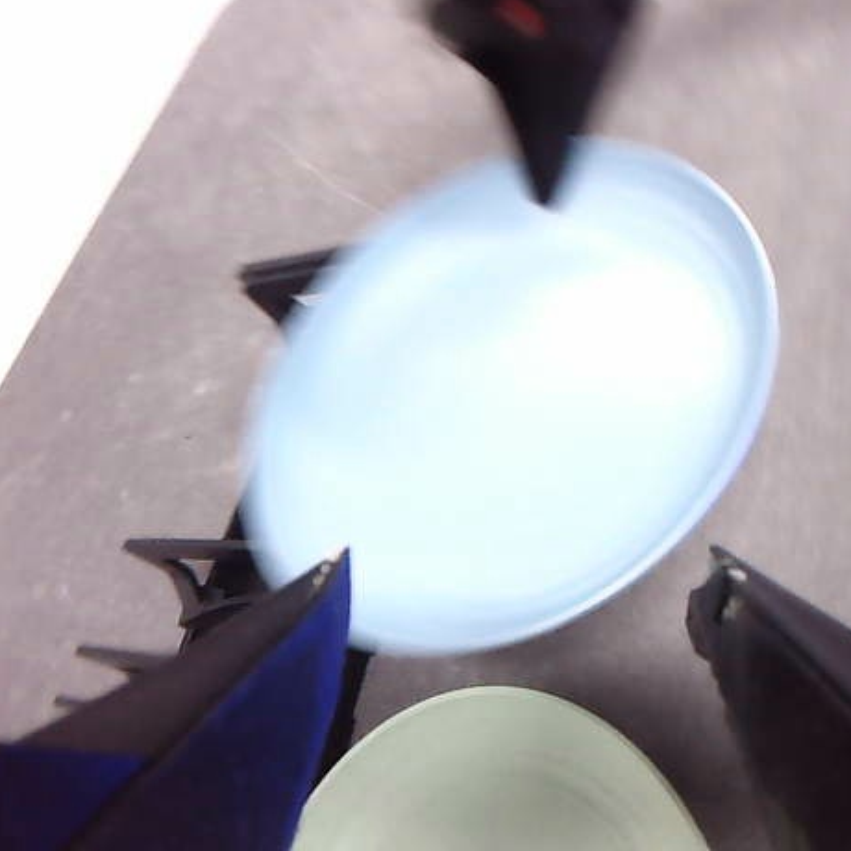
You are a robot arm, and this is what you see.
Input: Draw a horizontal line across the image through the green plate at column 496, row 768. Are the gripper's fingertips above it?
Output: Yes.
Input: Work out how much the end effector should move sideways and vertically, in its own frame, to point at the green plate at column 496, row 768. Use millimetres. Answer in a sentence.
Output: It's 13 millimetres left and 188 millimetres down.
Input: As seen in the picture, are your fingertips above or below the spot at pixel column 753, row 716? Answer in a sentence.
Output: The fingertips appear above the spot at pixel column 753, row 716 in the picture.
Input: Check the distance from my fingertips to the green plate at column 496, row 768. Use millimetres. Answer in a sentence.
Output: The green plate is 245 millimetres away.
